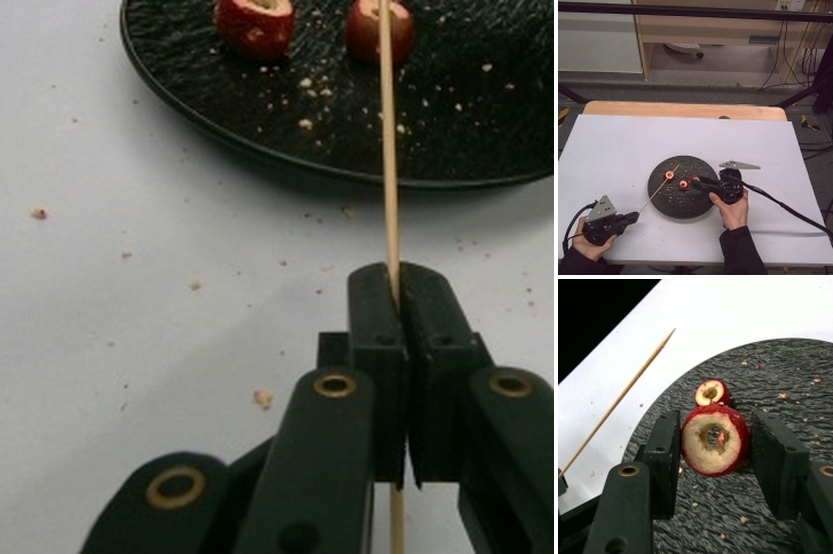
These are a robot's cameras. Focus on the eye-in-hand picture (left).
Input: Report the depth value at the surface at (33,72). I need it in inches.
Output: Roughly 8.3 inches from the viewpoint.
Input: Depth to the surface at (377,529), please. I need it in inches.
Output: I'd say 4.2 inches.
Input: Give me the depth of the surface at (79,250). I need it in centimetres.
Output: Estimated at 15.8 centimetres.
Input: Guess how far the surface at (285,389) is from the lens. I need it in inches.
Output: Somewhere near 5.2 inches.
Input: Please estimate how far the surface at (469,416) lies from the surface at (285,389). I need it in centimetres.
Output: I'd say 7.0 centimetres.
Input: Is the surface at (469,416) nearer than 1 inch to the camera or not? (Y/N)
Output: N.
